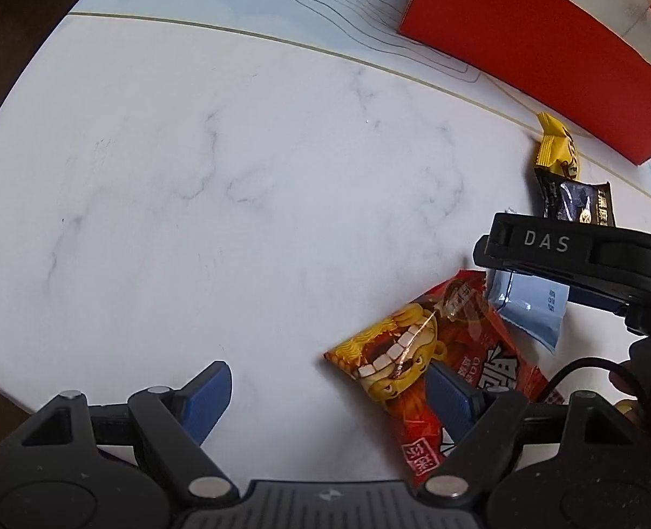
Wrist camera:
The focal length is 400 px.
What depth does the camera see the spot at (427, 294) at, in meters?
0.210 m.
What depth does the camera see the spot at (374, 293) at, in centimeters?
22.3 cm.
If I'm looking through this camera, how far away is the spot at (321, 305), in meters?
0.216 m.
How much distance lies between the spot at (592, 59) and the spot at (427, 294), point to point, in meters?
0.236 m.
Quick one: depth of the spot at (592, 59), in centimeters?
23.4 cm.
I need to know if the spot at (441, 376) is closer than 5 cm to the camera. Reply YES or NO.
NO.
